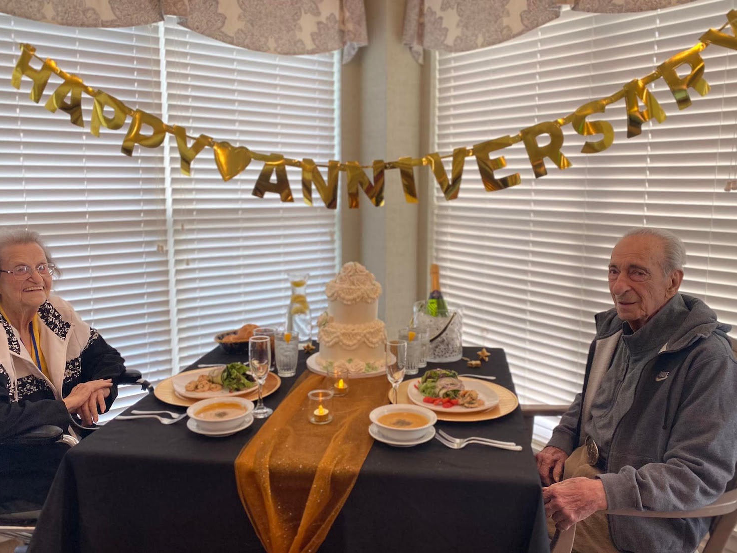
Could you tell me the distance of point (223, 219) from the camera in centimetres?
289

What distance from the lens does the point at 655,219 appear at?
216 cm

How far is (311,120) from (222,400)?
199cm

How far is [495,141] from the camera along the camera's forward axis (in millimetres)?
1721

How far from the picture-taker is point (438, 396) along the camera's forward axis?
5.39 ft

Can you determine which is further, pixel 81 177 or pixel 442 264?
pixel 442 264

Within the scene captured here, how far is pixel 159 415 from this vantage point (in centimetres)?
156

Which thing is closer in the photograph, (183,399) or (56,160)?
(183,399)

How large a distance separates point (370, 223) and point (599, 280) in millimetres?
1294

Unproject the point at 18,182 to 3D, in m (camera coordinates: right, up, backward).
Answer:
(-1.47, 0.39, -2.29)

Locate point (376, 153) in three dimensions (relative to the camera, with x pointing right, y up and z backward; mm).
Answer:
(44, 684, -3073)

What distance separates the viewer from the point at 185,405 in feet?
5.27

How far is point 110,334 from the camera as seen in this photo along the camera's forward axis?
101 inches

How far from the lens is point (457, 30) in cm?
270

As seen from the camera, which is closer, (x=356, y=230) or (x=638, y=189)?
(x=638, y=189)

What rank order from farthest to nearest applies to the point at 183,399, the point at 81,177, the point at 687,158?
the point at 81,177 → the point at 687,158 → the point at 183,399

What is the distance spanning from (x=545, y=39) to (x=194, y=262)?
1.98 m

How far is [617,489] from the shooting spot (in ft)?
4.37

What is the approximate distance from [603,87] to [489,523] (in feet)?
6.01

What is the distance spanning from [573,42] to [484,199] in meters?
0.82

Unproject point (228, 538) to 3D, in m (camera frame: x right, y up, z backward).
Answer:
(-0.34, -0.63, -1.33)

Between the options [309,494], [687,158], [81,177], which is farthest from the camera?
[81,177]

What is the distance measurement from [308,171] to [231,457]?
3.14 ft
